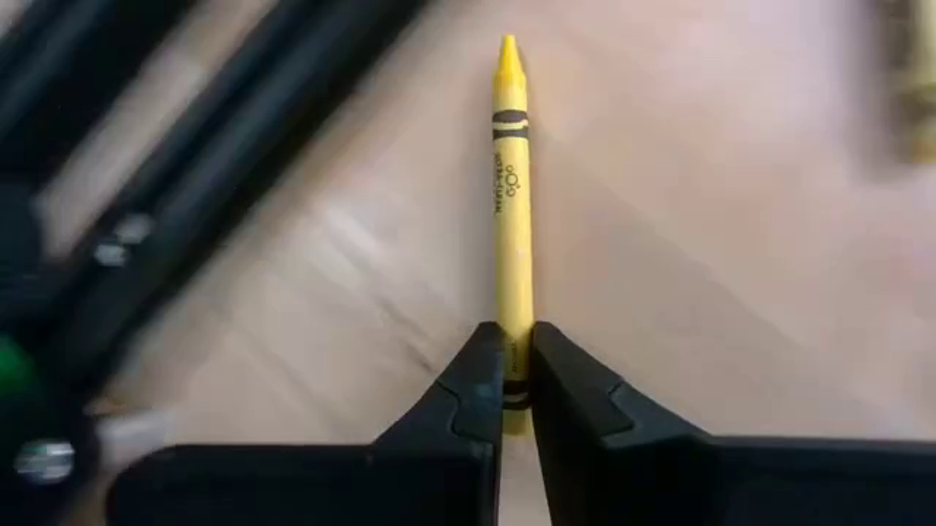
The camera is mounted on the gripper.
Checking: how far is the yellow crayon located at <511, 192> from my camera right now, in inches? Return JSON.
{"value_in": 4.1}
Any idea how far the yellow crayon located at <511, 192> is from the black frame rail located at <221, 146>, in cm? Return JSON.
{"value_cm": 6.9}
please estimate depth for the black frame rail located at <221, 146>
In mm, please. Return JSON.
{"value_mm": 111}
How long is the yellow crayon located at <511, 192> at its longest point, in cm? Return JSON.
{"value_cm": 9.0}
